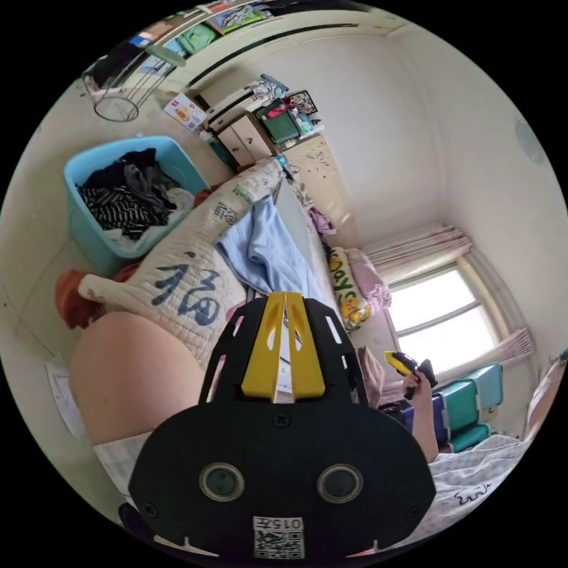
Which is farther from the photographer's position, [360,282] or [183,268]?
[360,282]

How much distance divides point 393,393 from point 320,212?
245.9cm

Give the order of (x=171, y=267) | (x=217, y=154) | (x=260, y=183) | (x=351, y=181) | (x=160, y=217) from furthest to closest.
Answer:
(x=351, y=181) → (x=217, y=154) → (x=260, y=183) → (x=160, y=217) → (x=171, y=267)

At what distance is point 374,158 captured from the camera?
1.679m

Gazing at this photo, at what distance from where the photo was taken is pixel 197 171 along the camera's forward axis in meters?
0.576

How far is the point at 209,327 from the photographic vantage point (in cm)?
20.2

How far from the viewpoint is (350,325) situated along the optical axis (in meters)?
1.828

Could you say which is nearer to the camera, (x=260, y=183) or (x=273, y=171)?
(x=260, y=183)

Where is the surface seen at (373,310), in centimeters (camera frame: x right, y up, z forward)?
(102.7, -25.5, 176.5)

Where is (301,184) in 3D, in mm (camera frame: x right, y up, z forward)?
(189, 1230, 1734)

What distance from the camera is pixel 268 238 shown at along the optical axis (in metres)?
0.454

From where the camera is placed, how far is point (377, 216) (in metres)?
2.329

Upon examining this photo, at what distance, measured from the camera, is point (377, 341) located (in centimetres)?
181.1

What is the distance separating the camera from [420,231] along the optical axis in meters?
2.268

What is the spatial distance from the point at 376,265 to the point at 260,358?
2700mm

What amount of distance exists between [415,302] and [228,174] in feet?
9.692

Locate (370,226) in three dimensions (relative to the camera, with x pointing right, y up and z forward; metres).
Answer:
(1.429, 1.057, 2.475)

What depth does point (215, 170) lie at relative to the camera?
1.226m

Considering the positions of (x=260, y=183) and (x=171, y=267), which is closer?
(x=171, y=267)

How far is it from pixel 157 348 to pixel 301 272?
51.8 cm

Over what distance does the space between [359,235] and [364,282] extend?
4.426 ft

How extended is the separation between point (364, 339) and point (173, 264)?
2169 mm

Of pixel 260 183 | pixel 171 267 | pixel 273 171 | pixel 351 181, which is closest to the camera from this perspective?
pixel 171 267
